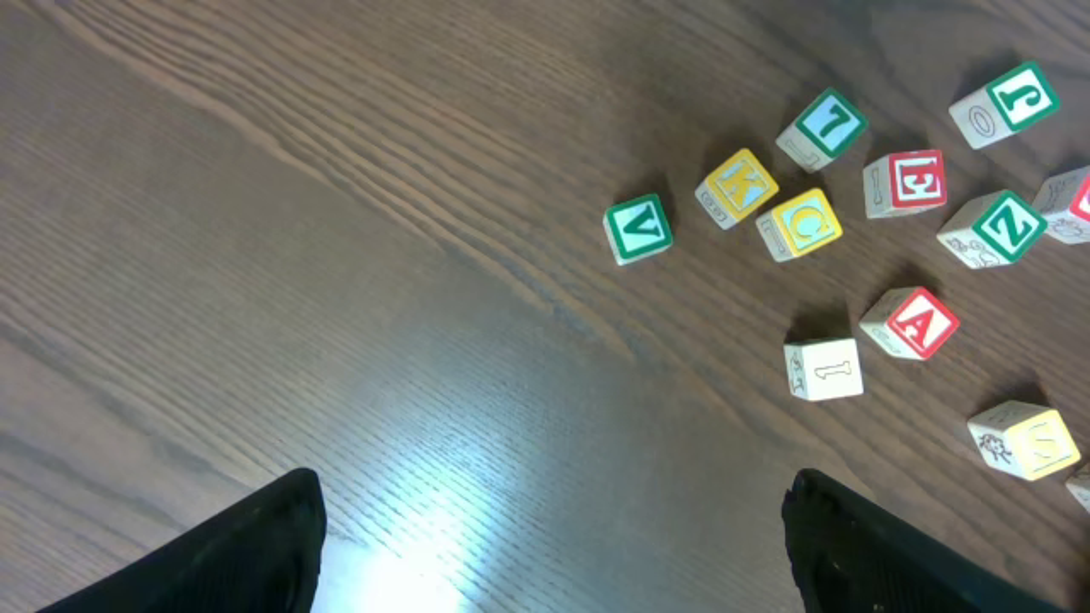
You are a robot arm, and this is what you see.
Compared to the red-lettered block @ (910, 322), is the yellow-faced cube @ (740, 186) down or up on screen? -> Up.
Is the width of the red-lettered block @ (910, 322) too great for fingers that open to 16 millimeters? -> Yes.
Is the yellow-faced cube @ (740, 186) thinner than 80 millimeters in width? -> Yes.
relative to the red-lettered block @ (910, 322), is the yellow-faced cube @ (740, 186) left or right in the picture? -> Left.
